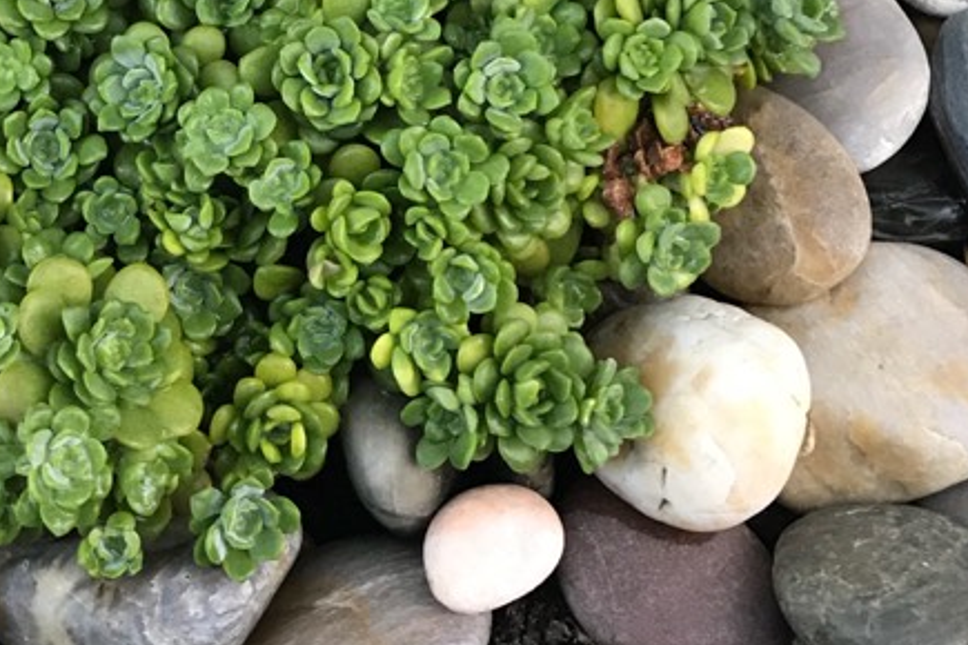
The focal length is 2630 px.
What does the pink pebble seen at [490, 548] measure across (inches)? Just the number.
1.2
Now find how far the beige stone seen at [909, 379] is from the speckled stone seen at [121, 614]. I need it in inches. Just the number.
6.8
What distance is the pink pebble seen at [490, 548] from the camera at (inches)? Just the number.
20.4
